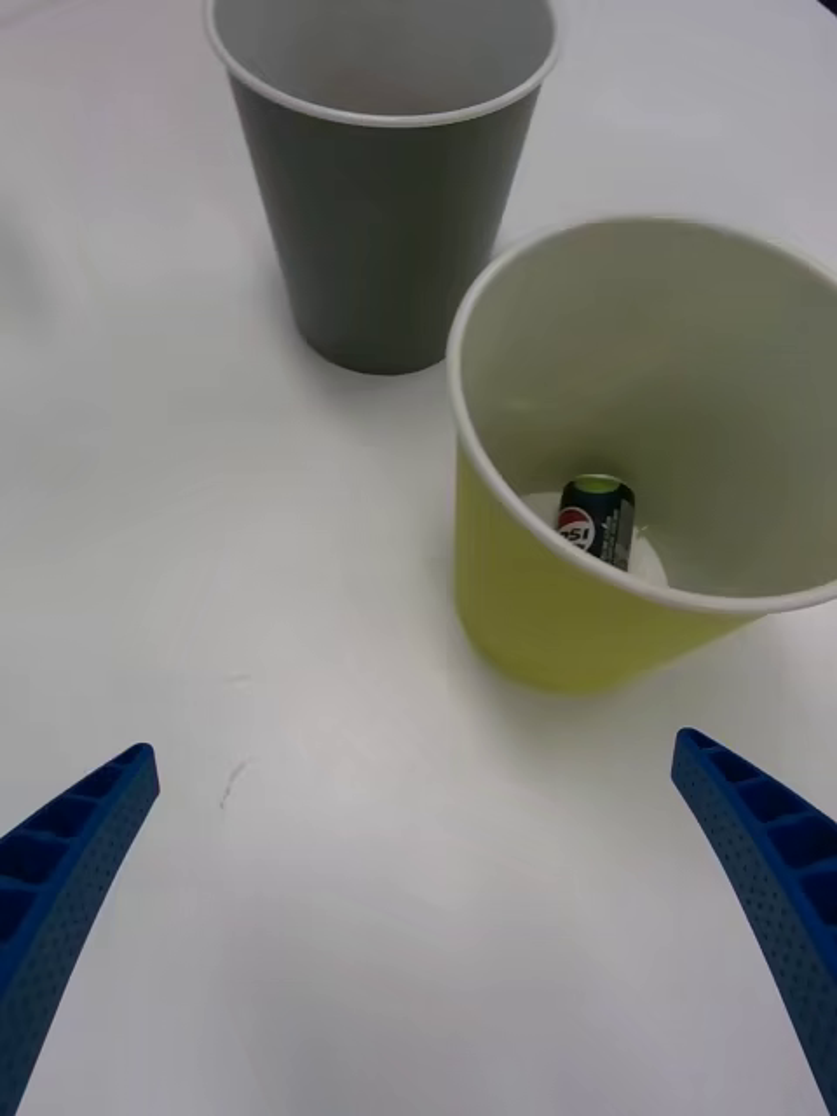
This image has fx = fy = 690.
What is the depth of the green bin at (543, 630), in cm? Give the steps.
Actual span ≈ 22.9 cm
Edges: (641, 218), (641, 673)
Span in the image = 673 − 218 = 455 px
Depth = focal length × actual span / span in the image = 690 × 22.9 / 455 = 34.7 cm
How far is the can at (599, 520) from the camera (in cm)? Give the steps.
Actual span ≈ 5.1 cm
Edges: (556, 515), (634, 525)
Span in the image = √((634 − 556)² + (525 − 515)²) = 79 px
Depth = focal length × actual span / span in the image = 690 × 5.1 / 79 = 44.5 cm
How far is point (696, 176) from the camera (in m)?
0.680
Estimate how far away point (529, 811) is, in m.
0.427
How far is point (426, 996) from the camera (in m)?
0.383
